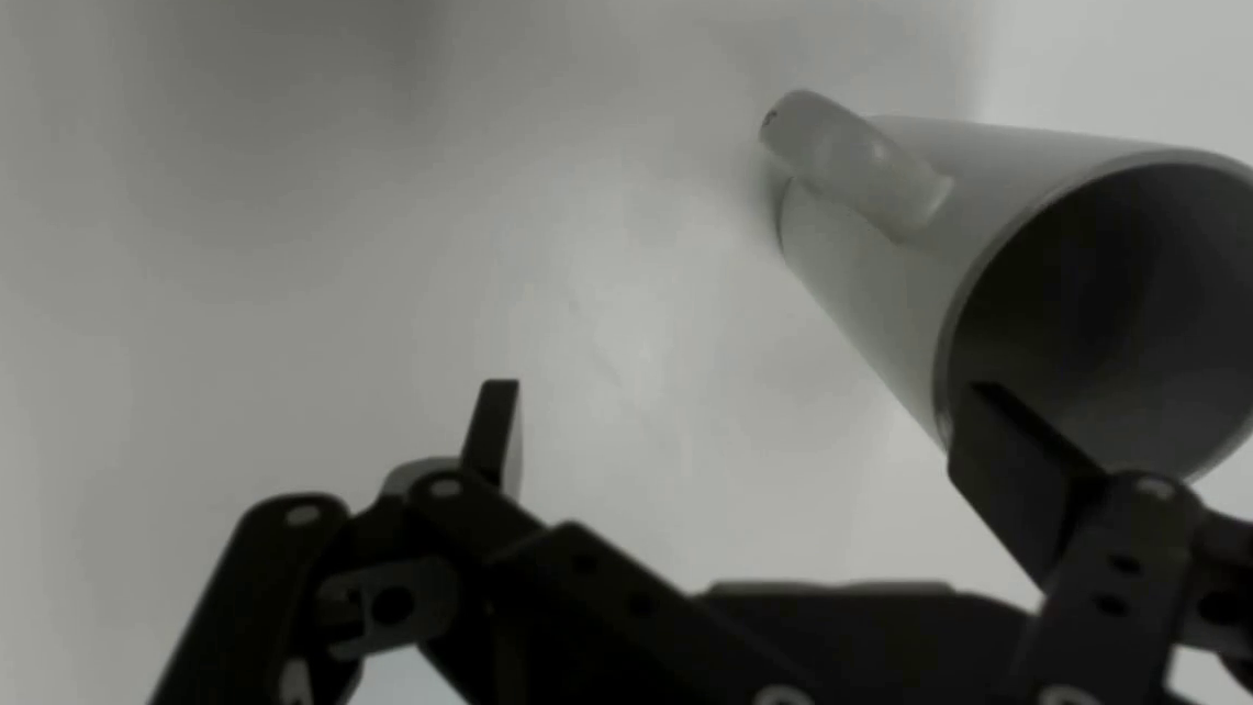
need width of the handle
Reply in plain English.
Best guess: 1.7 centimetres.
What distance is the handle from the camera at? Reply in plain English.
Roughly 17.4 centimetres.
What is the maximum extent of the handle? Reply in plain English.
around 4.3 centimetres
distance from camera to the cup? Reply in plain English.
23.3 centimetres, roughly.
